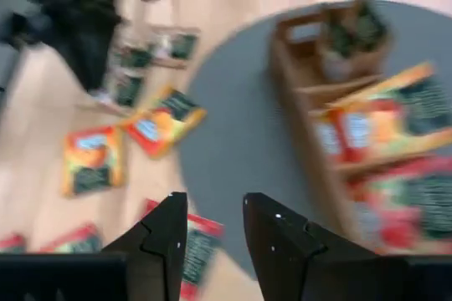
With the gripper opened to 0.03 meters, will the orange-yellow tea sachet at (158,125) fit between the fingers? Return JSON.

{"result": false}

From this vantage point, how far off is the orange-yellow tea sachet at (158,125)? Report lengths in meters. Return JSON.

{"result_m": 0.301}

